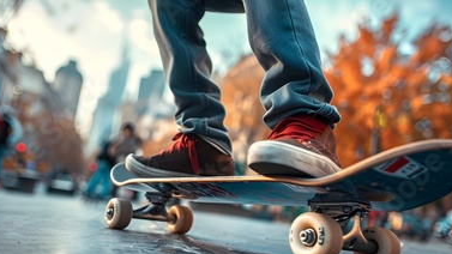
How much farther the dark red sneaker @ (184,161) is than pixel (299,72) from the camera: 19 centimeters.
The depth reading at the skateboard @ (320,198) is 103 centimeters.
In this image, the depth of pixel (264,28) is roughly 107 centimeters.
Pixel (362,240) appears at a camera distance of 102 centimeters.
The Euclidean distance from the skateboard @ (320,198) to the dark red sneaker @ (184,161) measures 35 centimeters.
